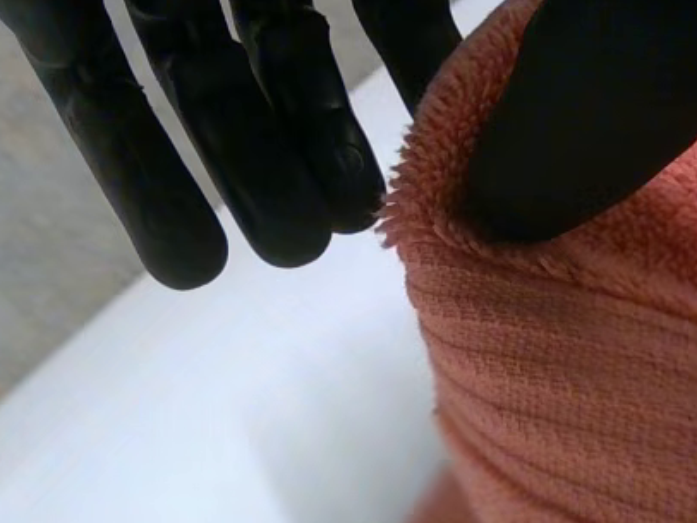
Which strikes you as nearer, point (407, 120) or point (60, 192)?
point (407, 120)

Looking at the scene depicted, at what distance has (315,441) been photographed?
0.919 ft

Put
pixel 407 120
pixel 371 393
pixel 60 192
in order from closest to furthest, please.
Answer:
pixel 371 393 → pixel 407 120 → pixel 60 192

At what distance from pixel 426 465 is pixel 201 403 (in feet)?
0.554

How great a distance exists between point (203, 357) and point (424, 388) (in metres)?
0.184

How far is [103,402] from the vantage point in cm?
44.8

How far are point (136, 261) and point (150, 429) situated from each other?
0.267 meters

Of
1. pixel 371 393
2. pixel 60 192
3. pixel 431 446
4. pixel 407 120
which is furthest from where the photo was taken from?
pixel 60 192

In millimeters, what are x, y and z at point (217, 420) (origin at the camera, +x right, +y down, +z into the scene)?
(-66, 81, 340)

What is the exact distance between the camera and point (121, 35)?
22.18 inches

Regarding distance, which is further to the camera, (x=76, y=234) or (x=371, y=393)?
(x=76, y=234)

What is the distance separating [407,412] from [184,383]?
180 millimetres

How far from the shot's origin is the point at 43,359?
602 millimetres

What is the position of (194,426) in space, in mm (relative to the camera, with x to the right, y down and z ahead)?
(-80, 86, 349)

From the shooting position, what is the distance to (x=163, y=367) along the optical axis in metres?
0.431

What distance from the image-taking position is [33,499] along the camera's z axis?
40.4 cm

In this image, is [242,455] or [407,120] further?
[407,120]

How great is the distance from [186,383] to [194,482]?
91 mm

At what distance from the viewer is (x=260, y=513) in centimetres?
26.7

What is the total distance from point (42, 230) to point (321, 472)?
1.362 feet

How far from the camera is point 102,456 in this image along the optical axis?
0.388 meters

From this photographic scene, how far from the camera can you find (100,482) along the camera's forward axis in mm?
367

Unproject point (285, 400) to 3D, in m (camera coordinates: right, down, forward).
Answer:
(-0.029, 0.065, 0.315)
